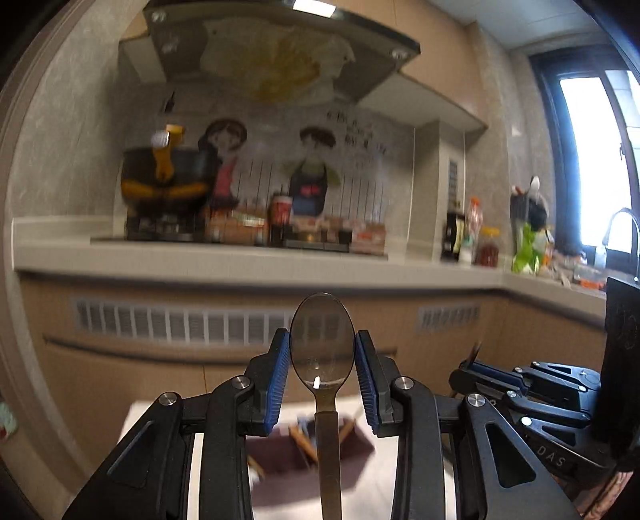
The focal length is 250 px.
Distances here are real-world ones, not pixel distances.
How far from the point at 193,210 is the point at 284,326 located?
397 millimetres

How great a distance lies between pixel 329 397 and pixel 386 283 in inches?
15.52

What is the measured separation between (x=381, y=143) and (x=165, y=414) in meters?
1.251

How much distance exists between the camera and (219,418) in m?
0.066

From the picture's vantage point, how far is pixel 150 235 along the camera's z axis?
0.542 metres

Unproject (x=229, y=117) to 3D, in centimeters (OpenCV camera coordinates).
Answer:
(-37.7, -63.5, 82.3)

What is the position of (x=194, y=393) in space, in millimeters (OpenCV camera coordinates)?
(-263, 253, 416)

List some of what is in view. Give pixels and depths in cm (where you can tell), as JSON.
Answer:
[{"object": "spoon", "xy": [322, 340]}, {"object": "white table", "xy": [384, 477], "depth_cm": 29.8}, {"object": "dark tray", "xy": [276, 452], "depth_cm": 28.3}]

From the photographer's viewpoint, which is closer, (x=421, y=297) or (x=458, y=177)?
(x=421, y=297)

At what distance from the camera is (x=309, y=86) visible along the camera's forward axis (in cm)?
79.4

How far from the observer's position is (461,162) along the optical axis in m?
1.007

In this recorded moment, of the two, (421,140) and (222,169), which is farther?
(421,140)

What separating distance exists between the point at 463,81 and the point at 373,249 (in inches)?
38.36

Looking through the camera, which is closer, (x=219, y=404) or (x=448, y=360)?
(x=219, y=404)

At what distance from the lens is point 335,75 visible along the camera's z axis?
0.736 meters

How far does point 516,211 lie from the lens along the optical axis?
0.791 meters

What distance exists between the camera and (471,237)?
89.5 centimetres

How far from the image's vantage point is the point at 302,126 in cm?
92.9
